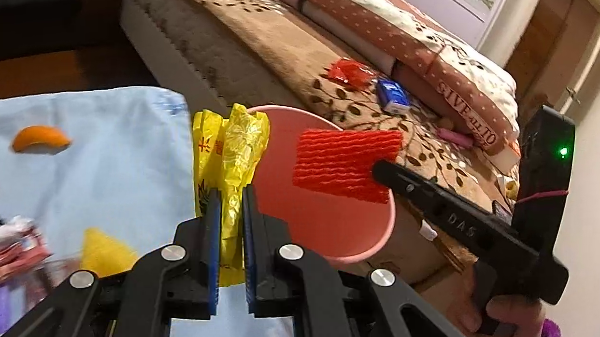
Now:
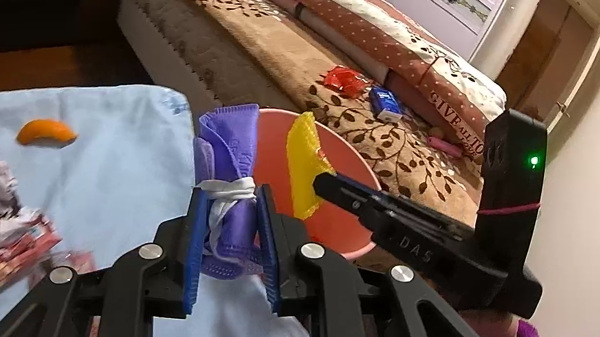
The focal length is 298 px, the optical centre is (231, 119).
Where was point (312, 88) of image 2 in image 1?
[316, 82]
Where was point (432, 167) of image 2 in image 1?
[442, 159]
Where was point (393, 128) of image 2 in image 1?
[401, 120]
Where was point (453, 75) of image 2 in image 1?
[461, 63]
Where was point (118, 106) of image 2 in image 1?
[113, 109]
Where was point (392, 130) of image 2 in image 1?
[399, 123]
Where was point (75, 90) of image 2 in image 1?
[69, 94]
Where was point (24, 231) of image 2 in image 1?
[14, 240]
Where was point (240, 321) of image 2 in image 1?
[239, 329]
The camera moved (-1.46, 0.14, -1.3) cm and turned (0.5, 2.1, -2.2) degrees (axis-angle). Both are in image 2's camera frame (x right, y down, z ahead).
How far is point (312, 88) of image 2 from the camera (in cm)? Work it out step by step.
Same point in image 1: (316, 82)
Lens distortion: small
Without the rotation = (316, 82) rotated by (-0.5, -2.1, 2.2) degrees = (306, 88)
Shift in x = 306 - 312 = -6 px, too small to triangulate
Depth by eye: about 56.1 cm
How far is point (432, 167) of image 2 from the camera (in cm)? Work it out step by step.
Same point in image 1: (442, 159)
Lens distortion: too large to triangulate
Depth by eye: about 47.1 cm
